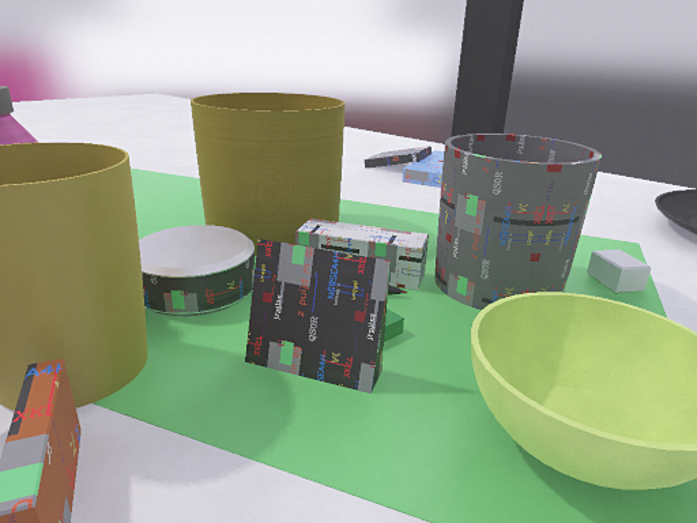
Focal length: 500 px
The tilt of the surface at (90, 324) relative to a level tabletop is 86 deg.
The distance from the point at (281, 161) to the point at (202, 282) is 12.1 cm.
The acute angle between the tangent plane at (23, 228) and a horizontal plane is 88 deg.
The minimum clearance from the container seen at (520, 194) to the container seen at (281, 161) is 9.6 cm.
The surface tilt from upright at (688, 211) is 71 deg.
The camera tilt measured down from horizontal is 24 deg.
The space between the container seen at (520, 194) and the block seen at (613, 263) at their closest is 3.3 cm.
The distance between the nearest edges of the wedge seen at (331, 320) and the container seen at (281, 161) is 12.6 cm.
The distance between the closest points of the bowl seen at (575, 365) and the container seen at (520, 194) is 5.5 cm.
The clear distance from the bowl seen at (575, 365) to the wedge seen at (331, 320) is 4.5 cm.
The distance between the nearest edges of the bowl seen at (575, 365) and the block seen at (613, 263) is 11.9 cm.
